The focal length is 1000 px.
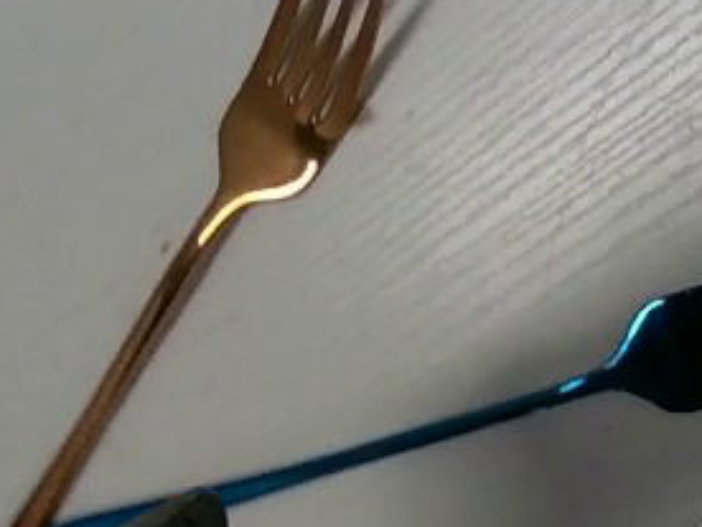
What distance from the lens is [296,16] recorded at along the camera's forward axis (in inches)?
8.42

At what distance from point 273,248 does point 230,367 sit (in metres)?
0.03

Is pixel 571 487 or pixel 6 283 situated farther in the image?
pixel 6 283

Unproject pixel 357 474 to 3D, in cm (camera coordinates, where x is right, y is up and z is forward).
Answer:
(0.1, -4.7, 22.2)

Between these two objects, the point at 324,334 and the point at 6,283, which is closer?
the point at 324,334

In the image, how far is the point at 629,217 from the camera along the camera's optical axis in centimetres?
19.1

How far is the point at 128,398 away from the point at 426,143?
0.315 feet

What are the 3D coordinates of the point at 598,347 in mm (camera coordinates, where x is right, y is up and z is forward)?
(50, -17, 196)

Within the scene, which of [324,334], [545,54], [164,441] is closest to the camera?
[545,54]

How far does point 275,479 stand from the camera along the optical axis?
0.756 ft

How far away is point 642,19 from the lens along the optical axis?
18.6cm

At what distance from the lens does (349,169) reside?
21.4cm

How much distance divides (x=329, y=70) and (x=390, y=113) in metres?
0.01

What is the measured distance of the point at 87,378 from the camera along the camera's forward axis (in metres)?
0.25

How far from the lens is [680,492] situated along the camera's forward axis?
7.55 inches

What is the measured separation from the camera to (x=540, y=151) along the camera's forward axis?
0.645ft

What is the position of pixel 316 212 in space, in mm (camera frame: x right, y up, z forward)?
(-7, 10, 218)

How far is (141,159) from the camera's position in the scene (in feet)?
0.77

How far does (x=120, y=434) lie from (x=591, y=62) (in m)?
0.14

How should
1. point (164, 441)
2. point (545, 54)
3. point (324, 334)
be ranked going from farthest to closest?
point (164, 441), point (324, 334), point (545, 54)

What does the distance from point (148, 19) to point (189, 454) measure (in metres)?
0.10

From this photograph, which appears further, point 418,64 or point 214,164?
point 214,164
